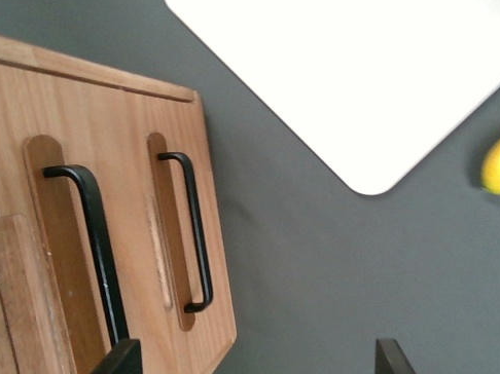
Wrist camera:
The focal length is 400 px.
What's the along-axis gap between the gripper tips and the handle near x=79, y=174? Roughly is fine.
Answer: The handle near x=79, y=174 is 0.11 metres ahead.
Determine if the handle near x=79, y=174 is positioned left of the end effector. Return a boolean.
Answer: true
